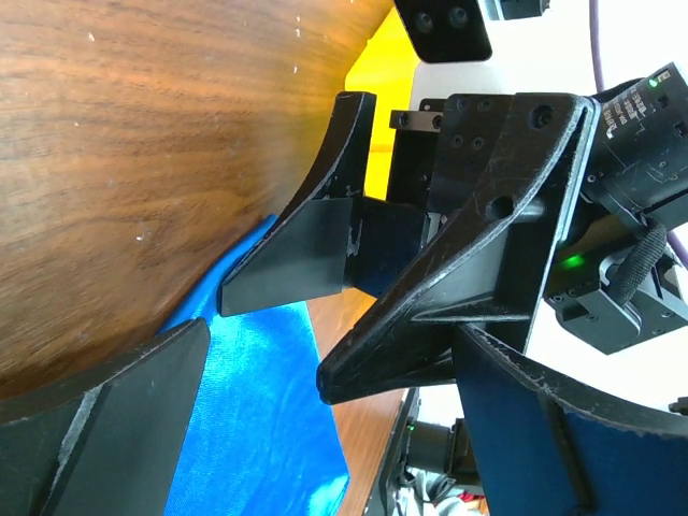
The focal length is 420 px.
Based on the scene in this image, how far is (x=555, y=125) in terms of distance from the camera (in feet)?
0.429

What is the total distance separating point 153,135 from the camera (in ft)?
0.450

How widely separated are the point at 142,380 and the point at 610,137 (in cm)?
21.7

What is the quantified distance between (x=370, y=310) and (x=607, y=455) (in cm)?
7.8

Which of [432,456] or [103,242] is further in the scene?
[432,456]

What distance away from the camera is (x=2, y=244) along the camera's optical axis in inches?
3.85

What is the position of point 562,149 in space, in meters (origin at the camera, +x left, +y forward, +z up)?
(-0.067, 0.131, 0.035)

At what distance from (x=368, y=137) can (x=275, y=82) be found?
0.054 metres

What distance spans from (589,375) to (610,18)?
0.580m

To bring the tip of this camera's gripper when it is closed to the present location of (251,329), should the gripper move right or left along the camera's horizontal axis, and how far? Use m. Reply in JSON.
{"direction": "left", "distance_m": 0.039}

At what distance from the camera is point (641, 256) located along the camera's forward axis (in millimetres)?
223

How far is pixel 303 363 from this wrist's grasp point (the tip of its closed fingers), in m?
0.107

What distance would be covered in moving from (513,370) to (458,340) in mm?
41

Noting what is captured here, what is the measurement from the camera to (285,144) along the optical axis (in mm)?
221

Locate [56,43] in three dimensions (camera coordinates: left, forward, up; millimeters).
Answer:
(75, 106, 56)

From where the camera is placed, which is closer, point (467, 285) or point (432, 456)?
point (467, 285)

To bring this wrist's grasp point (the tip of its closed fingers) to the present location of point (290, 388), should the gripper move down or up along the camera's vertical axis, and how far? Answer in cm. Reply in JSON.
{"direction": "down", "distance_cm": 4.8}

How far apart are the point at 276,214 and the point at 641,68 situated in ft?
1.950

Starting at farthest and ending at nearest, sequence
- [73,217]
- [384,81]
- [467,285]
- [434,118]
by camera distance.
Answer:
[384,81]
[434,118]
[467,285]
[73,217]

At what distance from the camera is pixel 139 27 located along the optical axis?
128 millimetres

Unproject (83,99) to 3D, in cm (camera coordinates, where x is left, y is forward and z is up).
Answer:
(7.3, 11.4, 4.4)

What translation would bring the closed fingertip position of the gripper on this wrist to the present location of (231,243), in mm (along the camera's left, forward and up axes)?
(44, 35, 32)

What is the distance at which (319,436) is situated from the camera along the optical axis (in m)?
0.280

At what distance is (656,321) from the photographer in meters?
0.246

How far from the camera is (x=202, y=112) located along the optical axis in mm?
159

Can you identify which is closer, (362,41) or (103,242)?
(103,242)

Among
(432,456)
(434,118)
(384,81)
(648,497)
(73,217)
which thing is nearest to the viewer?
(648,497)
